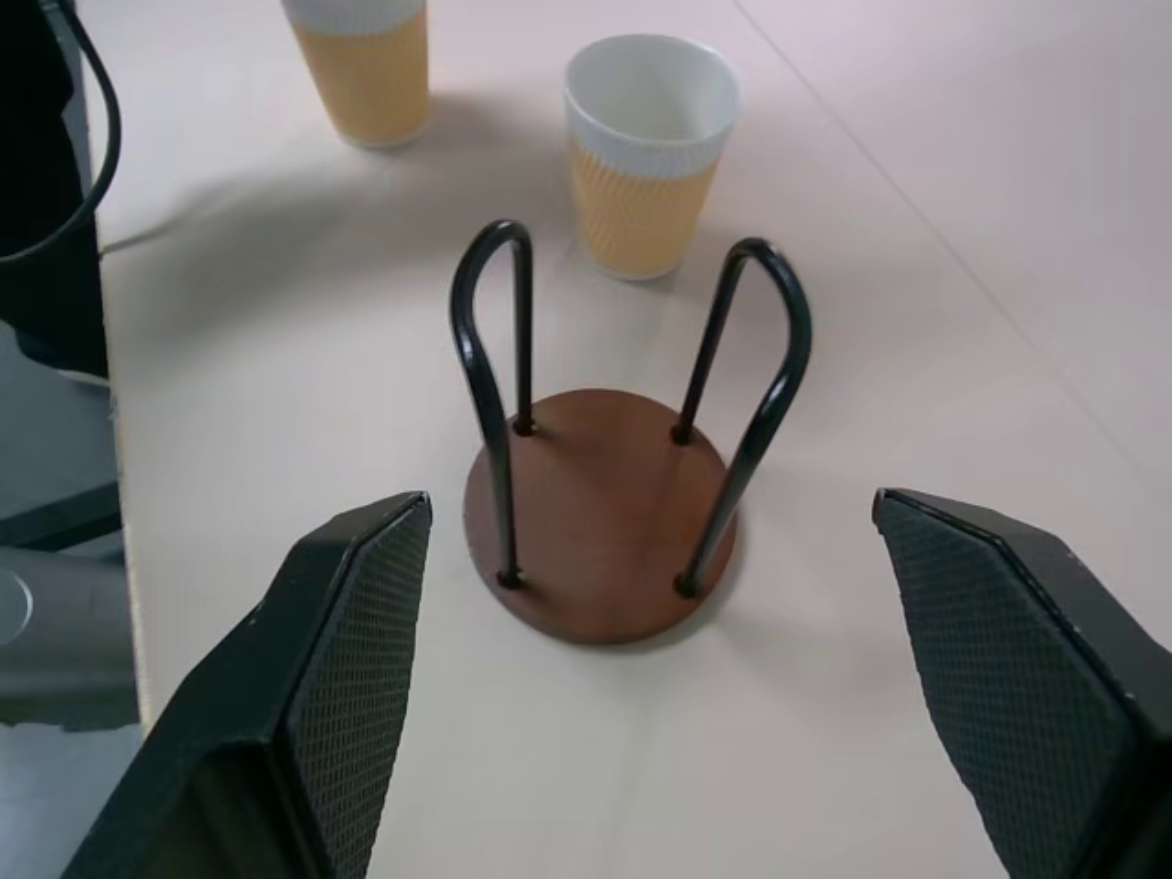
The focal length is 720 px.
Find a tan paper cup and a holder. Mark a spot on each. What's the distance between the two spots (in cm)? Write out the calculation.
Tan paper cup: at (652, 101), depth ≈ 31.5 cm
Holder: at (616, 499), depth ≈ 27.8 cm
Offset across the image ≈ 17.2 cm
Depth offset = 31.5 - 27.8 = 3.7 cm
Straight-line distance = √(offset across the image² + depth offset²) = √(17.2² + 3.7²) = 17.6 cm
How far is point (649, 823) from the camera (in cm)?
22.8
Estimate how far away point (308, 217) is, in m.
0.35
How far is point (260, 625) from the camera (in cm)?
6.7
